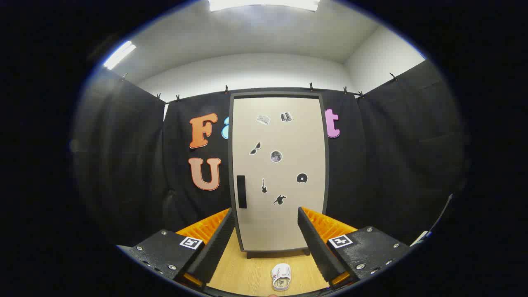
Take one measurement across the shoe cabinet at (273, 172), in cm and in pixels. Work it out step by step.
True size ≈ 33.8 cm
Edge pixels: (233, 172), (326, 172)
Size in the image = 326 - 233 = 93 px
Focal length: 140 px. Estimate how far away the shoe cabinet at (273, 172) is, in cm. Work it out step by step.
Distance = focal length × true size / size in the image = 140 × 33.8 / 93 = 50.9 cm
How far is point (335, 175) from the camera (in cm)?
101.8
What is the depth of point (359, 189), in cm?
98.8
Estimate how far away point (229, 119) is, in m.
0.47
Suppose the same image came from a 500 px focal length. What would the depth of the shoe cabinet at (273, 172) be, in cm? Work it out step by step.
Distance = focal length × true size / size in the image = 500 × 33.8 / 93 = 181.7 cm
